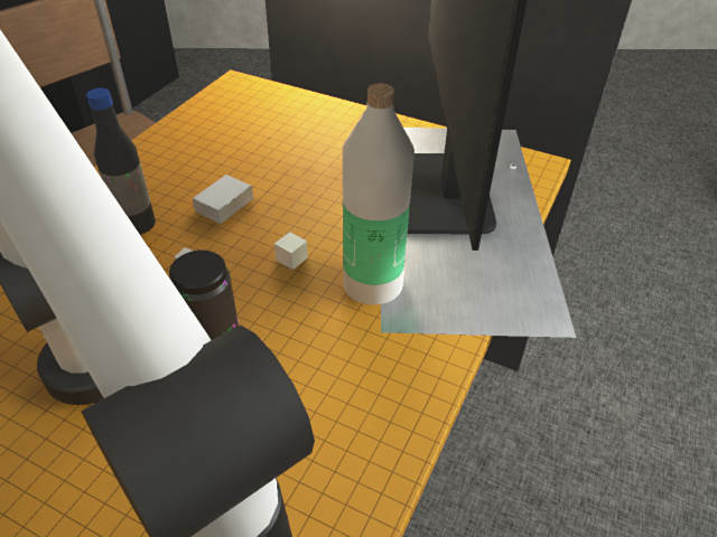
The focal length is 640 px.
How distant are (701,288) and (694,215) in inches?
16.06

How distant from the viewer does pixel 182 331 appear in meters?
0.363

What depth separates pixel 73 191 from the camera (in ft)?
1.292

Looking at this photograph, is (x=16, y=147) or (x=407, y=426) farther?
(x=407, y=426)

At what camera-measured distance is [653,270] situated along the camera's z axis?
86.44 inches

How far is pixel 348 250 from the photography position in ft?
2.807

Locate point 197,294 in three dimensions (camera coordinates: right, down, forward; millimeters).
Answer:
(-194, 32, 766)

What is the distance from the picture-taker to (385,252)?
83.8 centimetres

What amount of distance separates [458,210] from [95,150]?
56.3 centimetres

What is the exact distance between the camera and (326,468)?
72.2 centimetres

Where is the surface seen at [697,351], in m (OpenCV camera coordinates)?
(1.032, 0.254, 1.937)

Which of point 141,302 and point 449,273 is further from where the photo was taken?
point 449,273

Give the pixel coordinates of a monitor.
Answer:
(471, 113)

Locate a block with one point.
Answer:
(223, 198)

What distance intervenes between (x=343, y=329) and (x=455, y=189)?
0.338 m

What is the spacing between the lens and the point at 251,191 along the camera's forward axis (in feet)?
3.493

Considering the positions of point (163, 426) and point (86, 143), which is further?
point (86, 143)

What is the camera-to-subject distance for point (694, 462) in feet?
5.471

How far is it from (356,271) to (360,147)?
192mm

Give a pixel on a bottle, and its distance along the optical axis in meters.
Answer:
(120, 162), 0.915 meters
